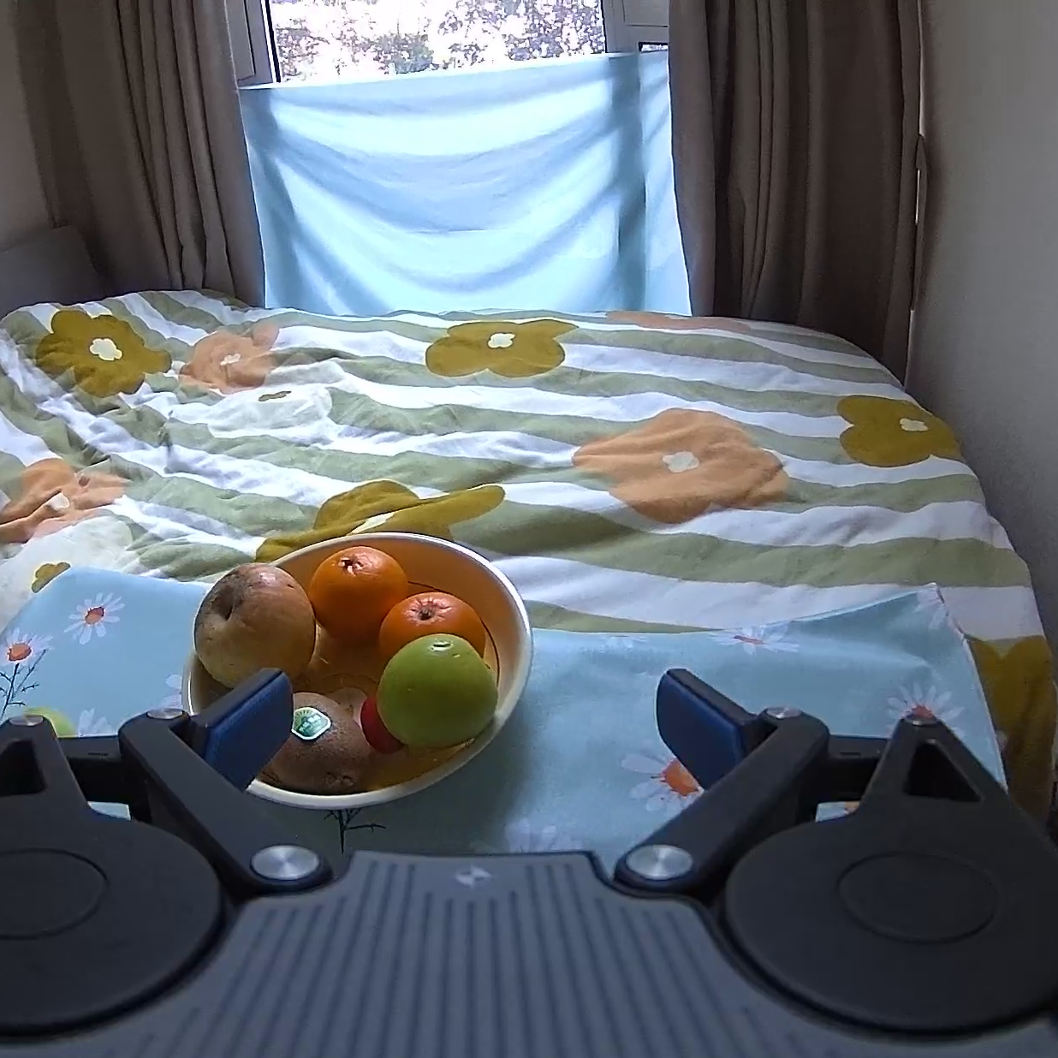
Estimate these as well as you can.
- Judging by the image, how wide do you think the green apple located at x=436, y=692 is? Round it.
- 0.05 metres
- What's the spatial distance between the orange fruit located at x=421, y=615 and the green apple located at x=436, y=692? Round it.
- 0.07 metres
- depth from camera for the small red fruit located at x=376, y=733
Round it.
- 0.31 metres
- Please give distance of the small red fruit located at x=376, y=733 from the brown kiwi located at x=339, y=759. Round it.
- 0.03 metres
